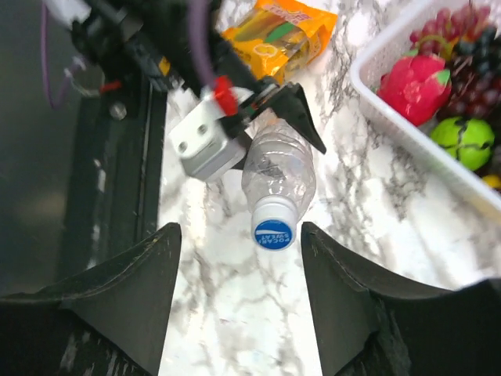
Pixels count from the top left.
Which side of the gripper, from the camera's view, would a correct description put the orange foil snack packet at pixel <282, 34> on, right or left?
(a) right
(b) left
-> a
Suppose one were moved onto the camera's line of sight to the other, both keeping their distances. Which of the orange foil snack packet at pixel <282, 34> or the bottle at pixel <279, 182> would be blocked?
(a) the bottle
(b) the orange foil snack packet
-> b
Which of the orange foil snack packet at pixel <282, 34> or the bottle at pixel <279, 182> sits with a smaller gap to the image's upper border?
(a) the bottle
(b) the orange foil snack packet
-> b
